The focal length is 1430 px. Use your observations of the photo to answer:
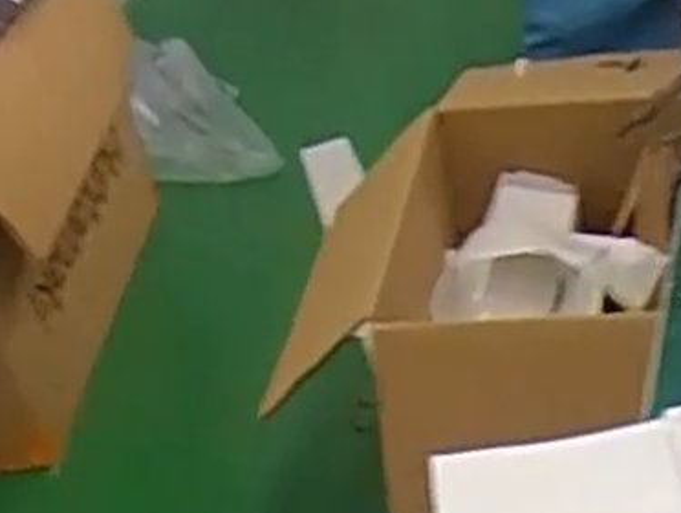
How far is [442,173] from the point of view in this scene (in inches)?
63.93

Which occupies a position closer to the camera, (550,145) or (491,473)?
(491,473)

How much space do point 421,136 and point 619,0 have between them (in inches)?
22.61

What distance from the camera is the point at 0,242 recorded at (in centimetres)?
177.6

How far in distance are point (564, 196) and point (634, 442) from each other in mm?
993

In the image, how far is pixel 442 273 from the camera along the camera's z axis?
1.590 meters

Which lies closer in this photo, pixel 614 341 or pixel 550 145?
pixel 614 341

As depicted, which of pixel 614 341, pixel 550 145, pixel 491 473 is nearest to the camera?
pixel 491 473

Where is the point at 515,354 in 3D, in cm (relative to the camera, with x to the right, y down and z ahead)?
(15.5, 8.7, 126.7)

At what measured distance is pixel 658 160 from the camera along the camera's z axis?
146.7cm

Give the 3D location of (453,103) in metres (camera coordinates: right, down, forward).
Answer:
(0.126, -0.171, 1.595)

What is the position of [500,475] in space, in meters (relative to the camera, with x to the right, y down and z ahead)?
(0.066, 0.090, 0.593)

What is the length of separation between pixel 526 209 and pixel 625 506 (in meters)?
1.044

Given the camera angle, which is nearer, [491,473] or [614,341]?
[491,473]

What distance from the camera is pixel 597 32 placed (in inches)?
84.01

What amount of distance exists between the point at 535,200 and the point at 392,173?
16.7 cm

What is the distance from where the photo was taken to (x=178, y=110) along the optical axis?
282.8 centimetres

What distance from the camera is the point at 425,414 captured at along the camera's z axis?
1328 mm

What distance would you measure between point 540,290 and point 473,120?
0.741 ft

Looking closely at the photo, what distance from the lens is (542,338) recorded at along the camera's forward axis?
125.2cm

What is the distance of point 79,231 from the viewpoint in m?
2.204

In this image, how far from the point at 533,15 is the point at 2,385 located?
1021mm

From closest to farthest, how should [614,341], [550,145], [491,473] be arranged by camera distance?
[491,473]
[614,341]
[550,145]
